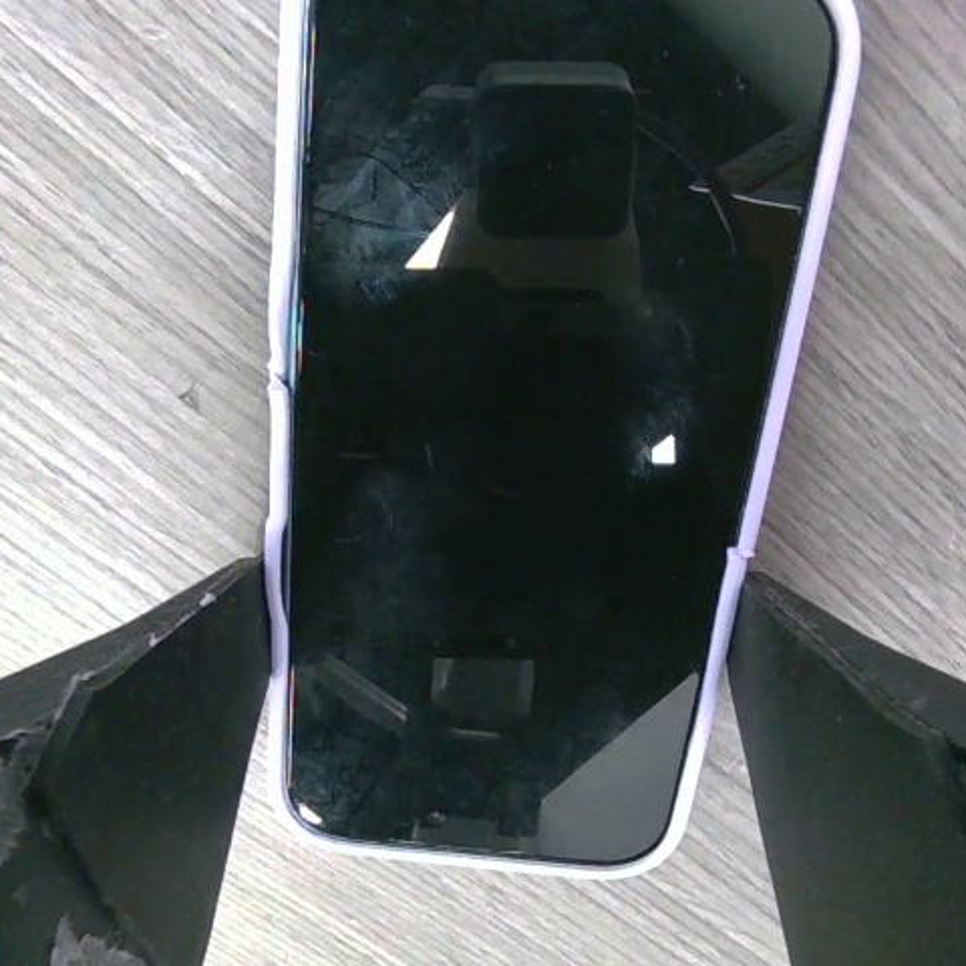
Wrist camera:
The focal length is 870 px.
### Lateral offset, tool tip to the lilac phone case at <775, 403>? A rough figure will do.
4 centimetres to the right

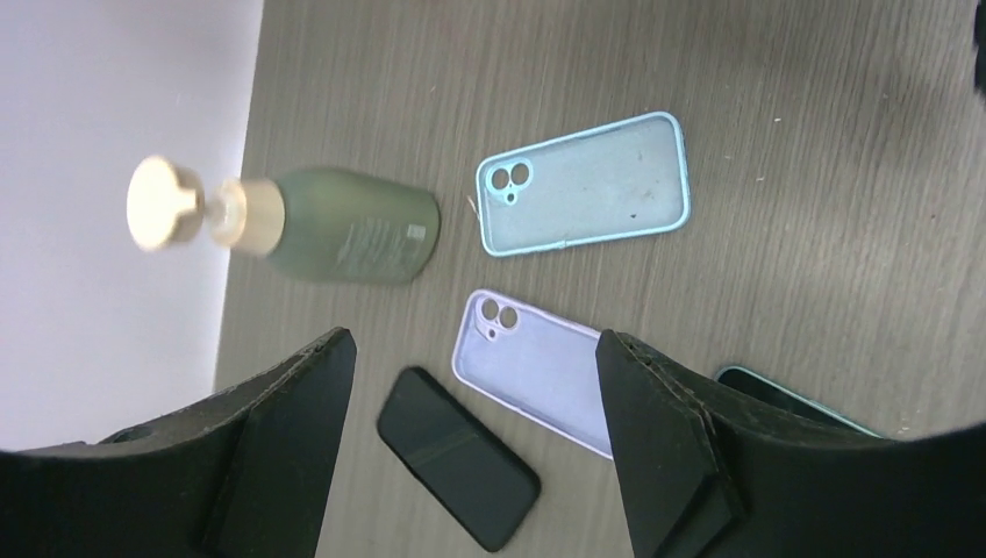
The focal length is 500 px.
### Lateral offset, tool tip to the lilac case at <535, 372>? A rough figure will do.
3 centimetres to the right

